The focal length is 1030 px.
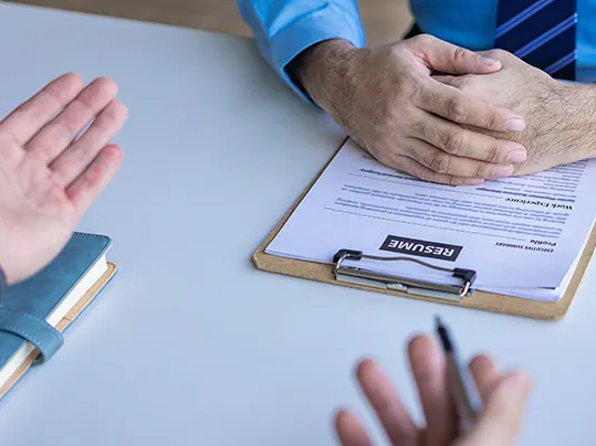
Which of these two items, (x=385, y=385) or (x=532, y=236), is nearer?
(x=385, y=385)

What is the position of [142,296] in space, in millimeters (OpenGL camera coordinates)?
(-156, -74, -1036)

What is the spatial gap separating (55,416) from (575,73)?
2.87ft

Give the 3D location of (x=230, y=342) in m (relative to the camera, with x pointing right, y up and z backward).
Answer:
(-0.06, -0.11, -0.97)

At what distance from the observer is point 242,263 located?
3.51 ft

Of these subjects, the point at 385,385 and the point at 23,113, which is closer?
the point at 385,385

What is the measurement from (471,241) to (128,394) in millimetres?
382

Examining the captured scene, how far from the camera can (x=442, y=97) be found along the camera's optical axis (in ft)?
3.86

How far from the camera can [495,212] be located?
1107 mm

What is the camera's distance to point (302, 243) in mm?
1077

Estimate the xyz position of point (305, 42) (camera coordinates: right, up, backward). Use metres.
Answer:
(0.01, 0.23, -1.34)

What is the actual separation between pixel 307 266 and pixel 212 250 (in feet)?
0.36

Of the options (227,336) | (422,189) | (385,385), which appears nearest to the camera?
(385,385)

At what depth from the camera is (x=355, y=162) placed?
122 centimetres

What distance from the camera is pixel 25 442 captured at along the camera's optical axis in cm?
89

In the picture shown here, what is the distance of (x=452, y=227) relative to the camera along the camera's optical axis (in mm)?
1084

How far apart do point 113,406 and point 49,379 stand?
0.26 feet

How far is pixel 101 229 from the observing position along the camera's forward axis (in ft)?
3.76

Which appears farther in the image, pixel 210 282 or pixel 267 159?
pixel 267 159

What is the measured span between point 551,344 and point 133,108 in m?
0.66

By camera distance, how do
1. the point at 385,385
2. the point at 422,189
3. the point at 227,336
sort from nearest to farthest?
the point at 385,385
the point at 227,336
the point at 422,189

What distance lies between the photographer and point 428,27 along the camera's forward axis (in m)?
1.60

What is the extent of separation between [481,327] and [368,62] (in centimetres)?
44
